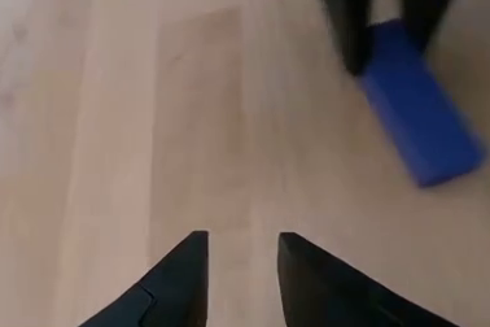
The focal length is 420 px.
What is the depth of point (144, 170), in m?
0.21
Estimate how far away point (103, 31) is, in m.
0.26
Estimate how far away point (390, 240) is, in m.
0.17
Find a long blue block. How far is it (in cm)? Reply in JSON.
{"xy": [441, 148], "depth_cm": 16.4}
